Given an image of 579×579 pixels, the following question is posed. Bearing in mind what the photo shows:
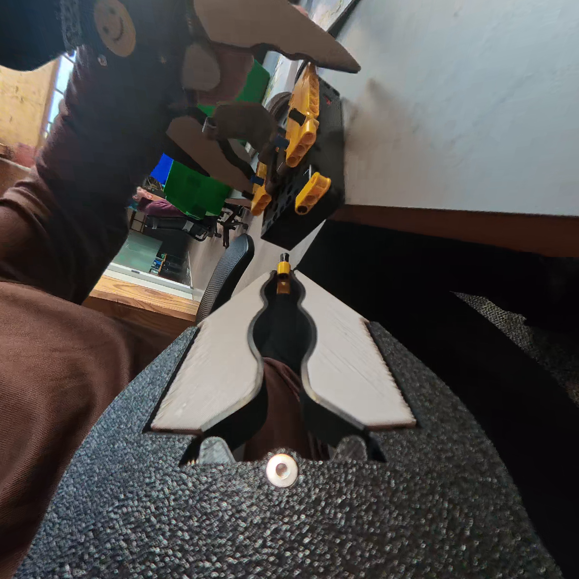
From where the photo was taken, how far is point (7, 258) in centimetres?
28.3

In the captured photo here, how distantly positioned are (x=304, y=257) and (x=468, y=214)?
275mm

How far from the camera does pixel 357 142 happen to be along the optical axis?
15.7 cm

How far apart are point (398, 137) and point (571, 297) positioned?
0.70 m

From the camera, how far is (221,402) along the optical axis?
0.220 ft

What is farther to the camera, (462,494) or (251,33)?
(251,33)

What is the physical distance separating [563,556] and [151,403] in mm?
170

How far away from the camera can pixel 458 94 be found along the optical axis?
0.10 meters

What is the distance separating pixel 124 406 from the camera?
2.59 inches

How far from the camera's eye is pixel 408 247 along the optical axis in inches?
11.10

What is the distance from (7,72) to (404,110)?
6037 mm

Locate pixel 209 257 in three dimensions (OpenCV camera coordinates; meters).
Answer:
(-1.310, -0.499, 4.340)

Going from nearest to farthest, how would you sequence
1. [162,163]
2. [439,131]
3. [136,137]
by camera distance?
[439,131] < [136,137] < [162,163]

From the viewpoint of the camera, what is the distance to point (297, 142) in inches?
5.67

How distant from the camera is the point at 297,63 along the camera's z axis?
0.32 m

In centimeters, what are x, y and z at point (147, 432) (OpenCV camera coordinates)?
(-3.3, 3.4, 6.0)

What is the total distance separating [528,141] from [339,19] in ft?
0.88

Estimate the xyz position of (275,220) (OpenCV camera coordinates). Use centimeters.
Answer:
(-0.8, -4.0, 16.0)

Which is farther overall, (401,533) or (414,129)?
(414,129)

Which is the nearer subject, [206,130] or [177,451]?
[177,451]

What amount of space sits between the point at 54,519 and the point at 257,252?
2.52 meters

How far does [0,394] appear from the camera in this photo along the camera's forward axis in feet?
0.53

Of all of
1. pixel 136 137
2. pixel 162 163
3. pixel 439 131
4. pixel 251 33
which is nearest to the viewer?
pixel 439 131
